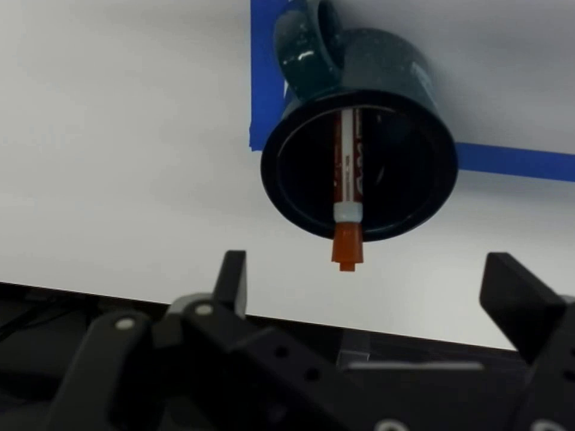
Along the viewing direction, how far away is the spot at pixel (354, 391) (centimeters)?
It's 7.7cm away.
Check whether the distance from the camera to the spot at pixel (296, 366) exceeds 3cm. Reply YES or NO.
YES
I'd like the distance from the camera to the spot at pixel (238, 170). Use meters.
Around 0.364m.
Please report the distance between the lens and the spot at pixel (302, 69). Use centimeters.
21.7cm.
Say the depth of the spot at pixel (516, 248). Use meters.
Maybe 0.376m.
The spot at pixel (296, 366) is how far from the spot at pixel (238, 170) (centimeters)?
About 28.8cm, straight-line.
